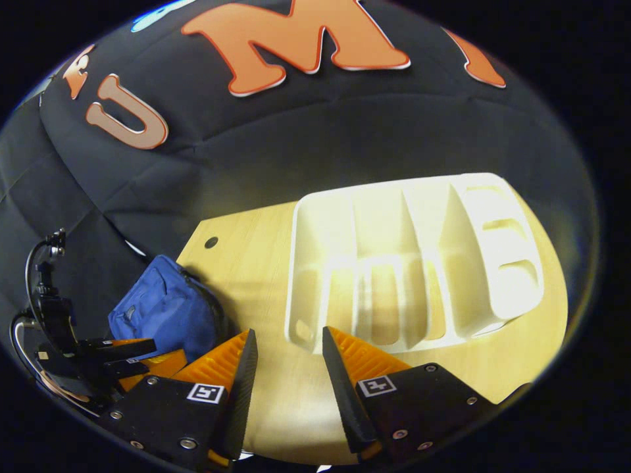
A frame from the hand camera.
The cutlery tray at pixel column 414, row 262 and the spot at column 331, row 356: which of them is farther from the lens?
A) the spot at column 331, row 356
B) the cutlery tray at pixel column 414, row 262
B
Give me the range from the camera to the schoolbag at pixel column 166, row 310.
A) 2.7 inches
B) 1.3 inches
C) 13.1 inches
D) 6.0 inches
C
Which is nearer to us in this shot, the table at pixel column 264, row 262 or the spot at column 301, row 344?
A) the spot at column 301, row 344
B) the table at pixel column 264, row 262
A
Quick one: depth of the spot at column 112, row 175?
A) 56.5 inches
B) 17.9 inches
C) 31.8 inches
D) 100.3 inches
B
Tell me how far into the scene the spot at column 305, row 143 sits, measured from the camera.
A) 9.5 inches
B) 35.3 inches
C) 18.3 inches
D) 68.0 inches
C
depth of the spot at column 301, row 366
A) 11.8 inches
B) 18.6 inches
A
